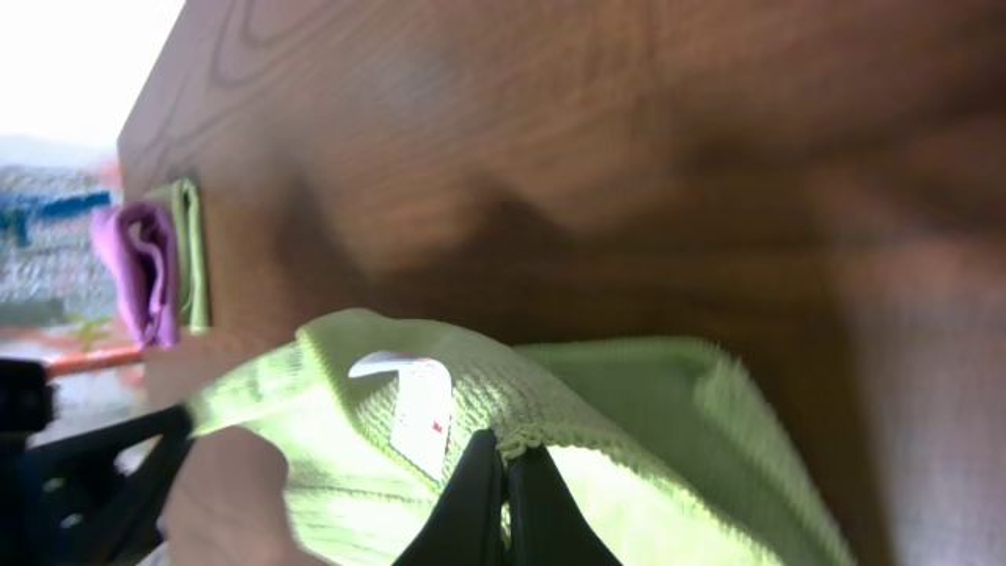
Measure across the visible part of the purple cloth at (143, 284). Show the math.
Physical span: about 14.2 cm
Endpoints: (126, 204), (156, 344)
Span in pixels = sqrt((156 - 126)^2 + (344 - 204)^2) = 143 px
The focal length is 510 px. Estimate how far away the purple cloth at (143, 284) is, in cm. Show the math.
Depth = focal length * physical span / span in pixels = 510 * 14.2 / 143 = 50.6 cm
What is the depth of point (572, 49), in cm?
18.1
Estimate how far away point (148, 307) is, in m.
0.504
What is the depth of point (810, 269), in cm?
13.4
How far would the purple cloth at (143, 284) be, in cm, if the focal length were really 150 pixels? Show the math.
Depth = focal length * physical span / span in pixels = 150 * 14.2 / 143 = 14.9 cm
